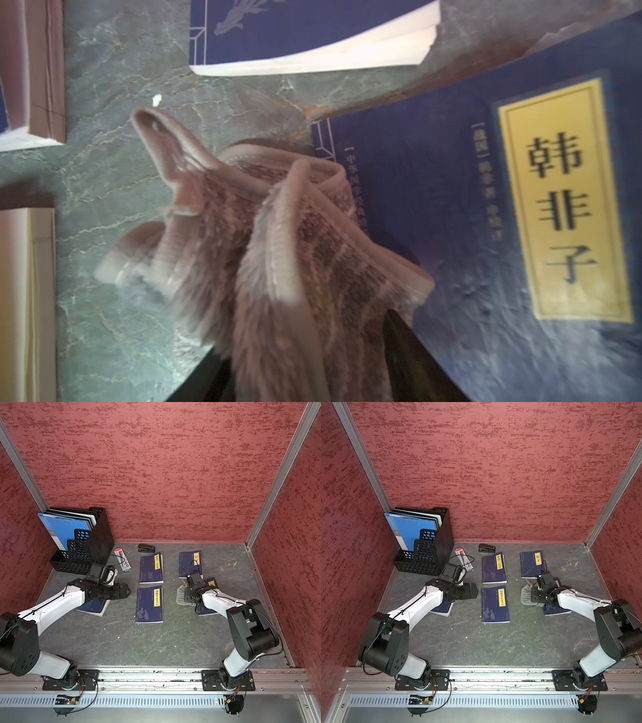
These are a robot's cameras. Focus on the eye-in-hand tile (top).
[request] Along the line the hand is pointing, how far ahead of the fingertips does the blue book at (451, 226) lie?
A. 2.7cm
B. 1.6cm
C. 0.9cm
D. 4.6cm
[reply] A.
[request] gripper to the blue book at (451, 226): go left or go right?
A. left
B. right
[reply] B.
